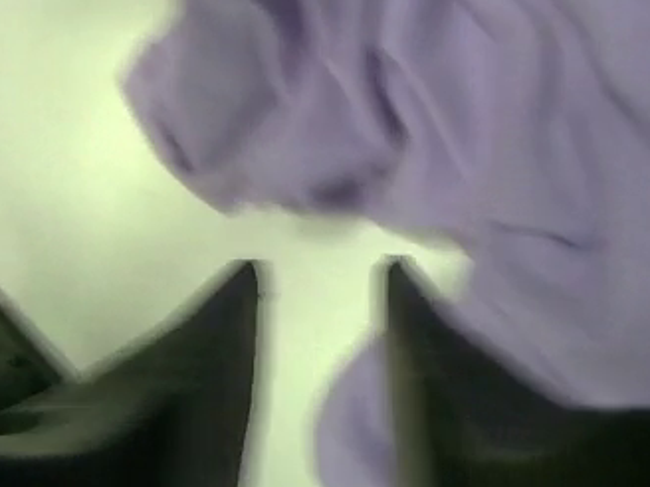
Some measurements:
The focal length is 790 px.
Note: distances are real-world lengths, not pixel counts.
The vector from the spot at (161, 373) to the spot at (470, 254) has a length of 183 millimeters.
Looking through the camera, the spot at (470, 254) is about 264 millimeters away.
Between the spot at (280, 414) and the spot at (161, 373), the lens is nearest to the spot at (161, 373).
The actual distance between the spot at (280, 414) and the spot at (137, 284) is close to 138 millimeters.
The spot at (407, 321) sits 111 millimeters from the camera.
Looking through the camera, the spot at (137, 284) is about 441 millimeters away.
